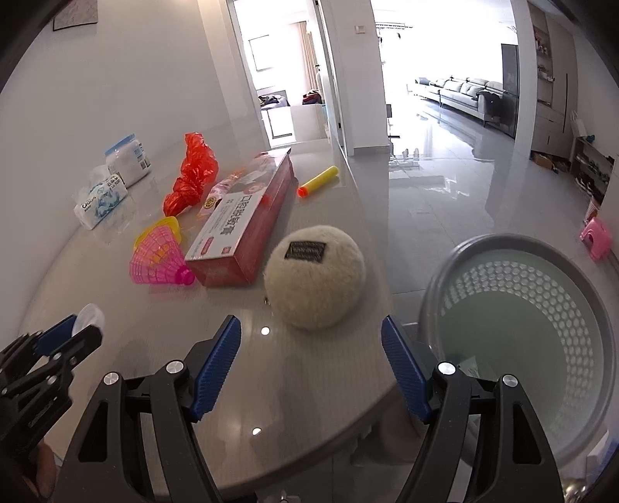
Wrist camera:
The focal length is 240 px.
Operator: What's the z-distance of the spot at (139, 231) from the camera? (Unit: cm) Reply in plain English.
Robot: The spot at (139, 231) sits about 32.7 cm away.
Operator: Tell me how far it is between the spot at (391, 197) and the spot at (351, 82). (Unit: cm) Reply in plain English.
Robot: They're about 120.1 cm apart.
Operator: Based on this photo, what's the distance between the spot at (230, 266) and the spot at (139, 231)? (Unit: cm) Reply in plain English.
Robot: Close to 28.0 cm.
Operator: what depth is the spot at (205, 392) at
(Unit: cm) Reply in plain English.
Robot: About 6.8 cm from the camera.
